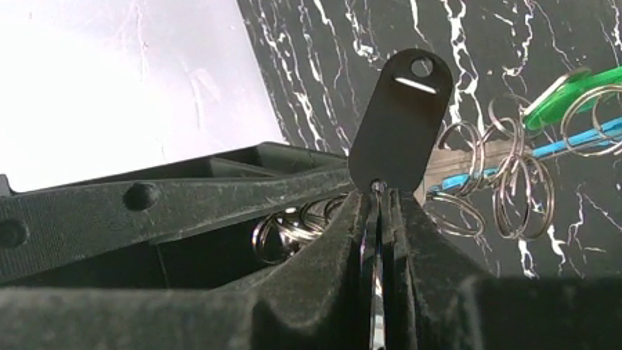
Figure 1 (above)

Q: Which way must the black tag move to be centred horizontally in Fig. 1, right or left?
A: left
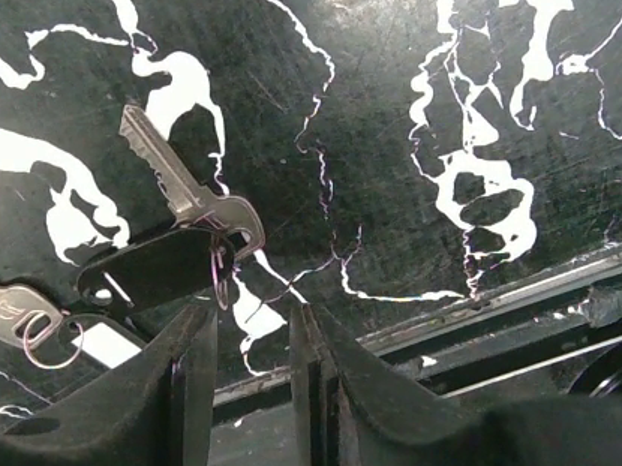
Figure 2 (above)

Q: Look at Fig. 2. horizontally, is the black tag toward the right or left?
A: left
